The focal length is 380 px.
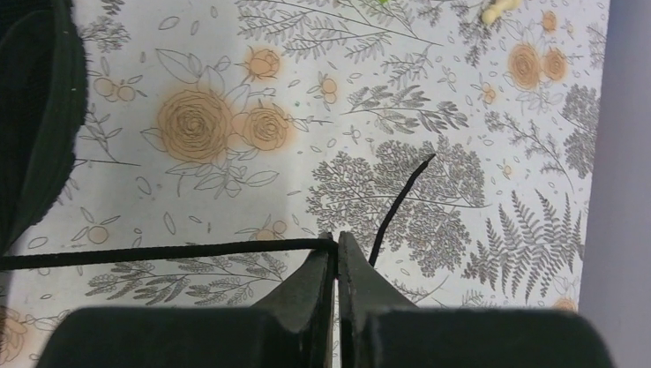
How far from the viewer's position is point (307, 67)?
0.25 metres

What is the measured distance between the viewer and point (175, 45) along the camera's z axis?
0.22 m

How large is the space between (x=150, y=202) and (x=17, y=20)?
9.7cm

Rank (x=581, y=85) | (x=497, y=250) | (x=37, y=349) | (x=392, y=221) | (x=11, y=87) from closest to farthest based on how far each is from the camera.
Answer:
(x=11, y=87) < (x=37, y=349) < (x=392, y=221) < (x=497, y=250) < (x=581, y=85)

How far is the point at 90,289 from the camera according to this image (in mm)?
200

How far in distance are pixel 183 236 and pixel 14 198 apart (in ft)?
0.26

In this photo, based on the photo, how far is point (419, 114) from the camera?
0.28m

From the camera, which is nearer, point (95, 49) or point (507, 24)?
point (95, 49)

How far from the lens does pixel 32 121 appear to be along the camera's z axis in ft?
0.53

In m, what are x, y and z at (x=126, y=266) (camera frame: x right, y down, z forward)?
(-0.107, 0.044, 0.207)

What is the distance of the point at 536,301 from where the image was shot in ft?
1.10

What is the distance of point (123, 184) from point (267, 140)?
8.3 cm

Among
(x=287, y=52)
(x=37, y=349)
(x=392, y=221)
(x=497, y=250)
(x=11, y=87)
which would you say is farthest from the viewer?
(x=497, y=250)

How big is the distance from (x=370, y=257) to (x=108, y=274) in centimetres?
16.0

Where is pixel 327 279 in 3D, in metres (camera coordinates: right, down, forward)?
(0.001, 0.025, 0.098)

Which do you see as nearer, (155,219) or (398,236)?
(155,219)

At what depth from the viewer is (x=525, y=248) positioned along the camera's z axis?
330 mm

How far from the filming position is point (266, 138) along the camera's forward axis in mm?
238

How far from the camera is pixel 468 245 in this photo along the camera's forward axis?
30.3cm

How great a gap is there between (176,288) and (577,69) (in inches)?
15.51

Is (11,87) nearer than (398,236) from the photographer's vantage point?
Yes

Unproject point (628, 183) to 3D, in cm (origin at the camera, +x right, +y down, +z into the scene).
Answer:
(29.5, -0.1, 35.7)

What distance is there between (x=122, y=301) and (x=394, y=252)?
0.17 meters
